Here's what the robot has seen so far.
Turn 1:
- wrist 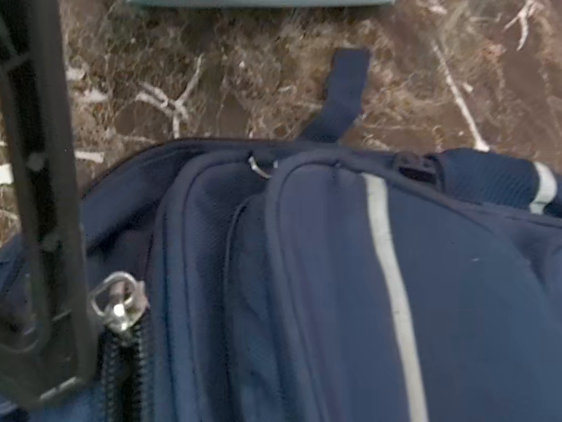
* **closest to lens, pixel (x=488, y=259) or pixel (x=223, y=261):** Pixel (x=223, y=261).
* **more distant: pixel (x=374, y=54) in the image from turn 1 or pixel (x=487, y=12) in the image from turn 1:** Pixel (x=487, y=12) in the image from turn 1.
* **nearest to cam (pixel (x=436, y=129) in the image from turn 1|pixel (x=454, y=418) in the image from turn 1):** Pixel (x=454, y=418) in the image from turn 1.
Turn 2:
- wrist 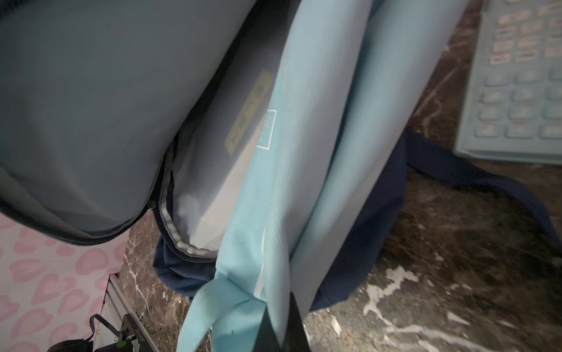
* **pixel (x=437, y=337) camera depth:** 13.3cm.
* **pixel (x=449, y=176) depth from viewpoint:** 14.2cm.
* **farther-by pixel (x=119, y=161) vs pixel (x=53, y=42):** 5.5cm.
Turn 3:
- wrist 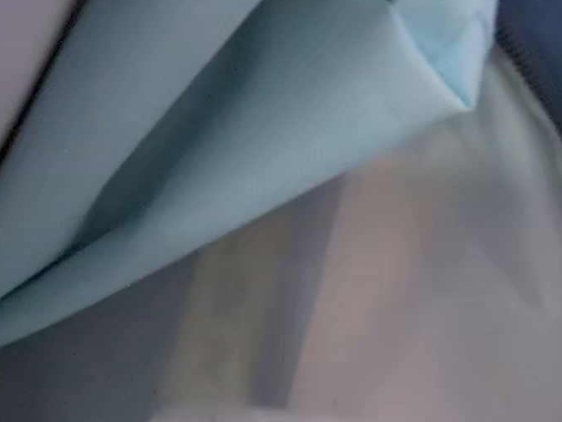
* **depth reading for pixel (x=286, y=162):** 11.2cm.
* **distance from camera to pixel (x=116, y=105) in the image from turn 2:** 12.8cm.
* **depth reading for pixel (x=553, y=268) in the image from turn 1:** 27.9cm.
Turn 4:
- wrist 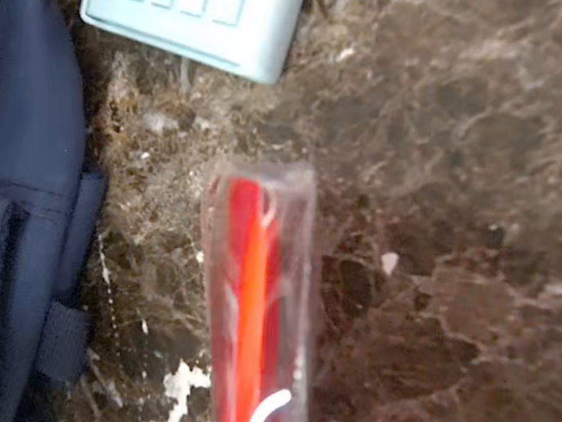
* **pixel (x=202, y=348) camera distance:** 17.2cm.
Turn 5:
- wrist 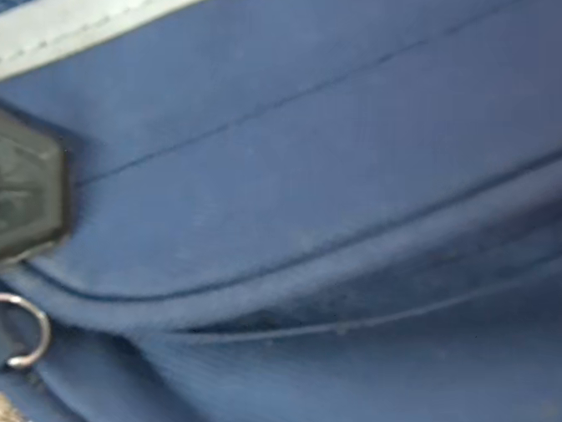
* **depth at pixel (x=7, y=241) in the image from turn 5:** 8.6cm.
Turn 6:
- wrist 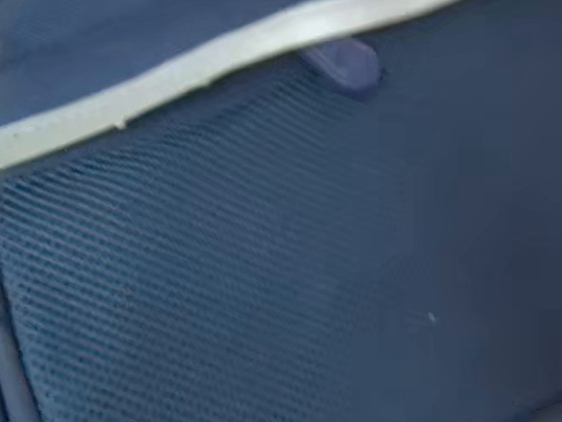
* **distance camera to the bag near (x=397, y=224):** 13.7cm.
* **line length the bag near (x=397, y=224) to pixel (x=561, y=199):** 4.2cm.
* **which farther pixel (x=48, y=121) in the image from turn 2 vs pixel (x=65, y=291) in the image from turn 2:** Pixel (x=65, y=291) in the image from turn 2.
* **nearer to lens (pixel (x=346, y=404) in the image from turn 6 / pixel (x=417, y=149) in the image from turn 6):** Pixel (x=346, y=404) in the image from turn 6.
